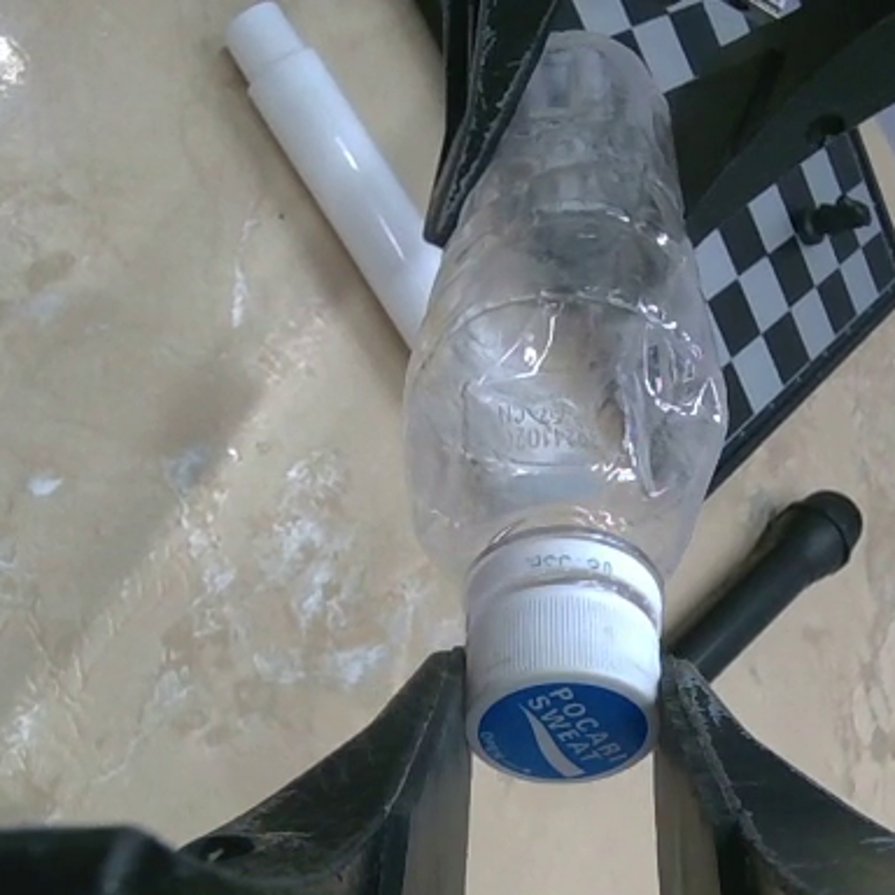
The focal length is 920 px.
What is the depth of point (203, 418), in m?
0.34
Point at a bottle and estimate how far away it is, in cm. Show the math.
Location: (562, 392)
Endpoints: (406, 406), (723, 406)
Size in the image = 723 − 406 = 317 px
Physical size ≈ 5.6 cm
Distance = focal length × physical size / size in the image = 920 × 5.6 / 317 = 16.3 cm
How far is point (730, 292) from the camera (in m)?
0.52
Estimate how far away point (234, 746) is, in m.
0.34
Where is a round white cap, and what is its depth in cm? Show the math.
Location: (562, 607)
Endpoints: (564, 534), (564, 781)
Size in the image = 781 − 534 = 247 px
Physical size ≈ 3.8 cm
Distance = focal length × physical size / size in the image = 920 × 3.8 / 247 = 14.2 cm
